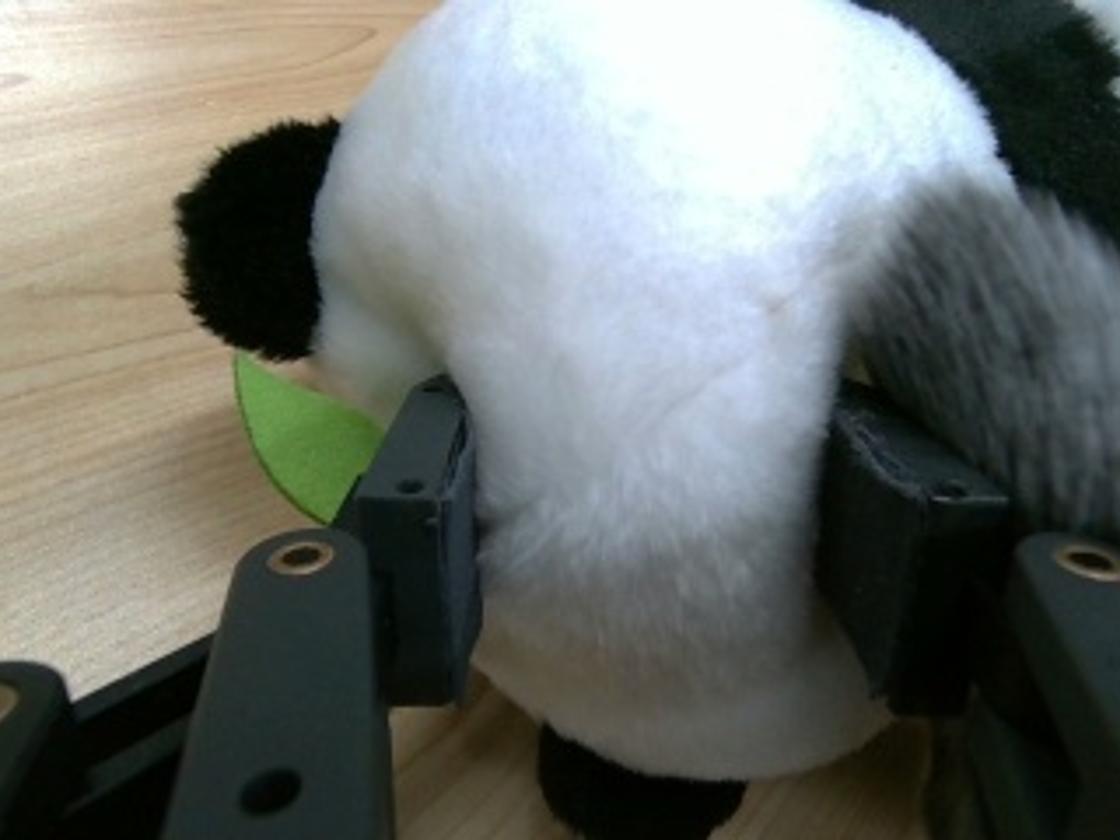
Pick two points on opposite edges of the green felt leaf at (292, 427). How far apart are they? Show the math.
True span ≈ 1.8 cm
Edge pixels: (266, 475), (311, 392)
Span in the image = √((311 − 266)² + (475 − 392)²) = 94 px
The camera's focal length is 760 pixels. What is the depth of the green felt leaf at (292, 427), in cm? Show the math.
Depth = focal length × true span / span in the image = 760 × 1.8 / 94 = 14.6 cm
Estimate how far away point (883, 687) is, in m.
0.07
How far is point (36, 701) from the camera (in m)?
0.06
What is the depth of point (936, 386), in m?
0.08
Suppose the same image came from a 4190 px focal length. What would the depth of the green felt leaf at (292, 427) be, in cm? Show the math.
Depth = focal length × true span / span in the image = 4190 × 1.8 / 94 = 80.2 cm
